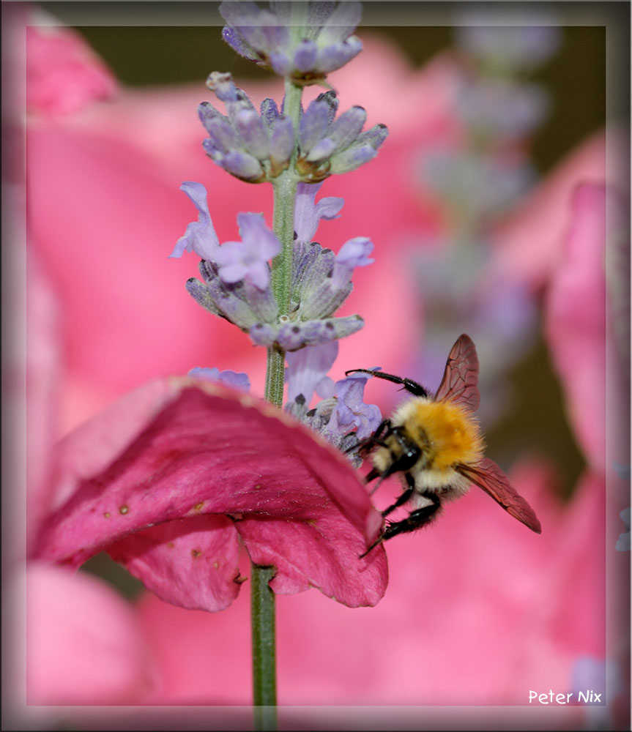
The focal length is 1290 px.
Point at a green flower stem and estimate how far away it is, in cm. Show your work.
Pixel: (264, 648)
Endpoints: (261, 567), (265, 728)
Size in the image = √((265 − 261)² + (728 − 567)²) = 161 px
Physical size ≈ 1.0 cm
Depth = focal length × physical size / size in the image = 1290 × 1.0 / 161 = 8.0 cm
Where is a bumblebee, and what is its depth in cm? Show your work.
Pixel: (438, 448)
Endpoints: (436, 514), (455, 342)
Size in the image = √((455 − 436)² + (514 − 342)²) = 173 px
Physical size ≈ 1.4 cm
Depth = focal length × physical size / size in the image = 1290 × 1.4 / 173 = 10.4 cm
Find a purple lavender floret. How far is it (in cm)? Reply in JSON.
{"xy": [231, 266], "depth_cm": 7.8}
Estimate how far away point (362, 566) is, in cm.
8.4
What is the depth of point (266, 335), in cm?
7.9
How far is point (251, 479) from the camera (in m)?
0.079
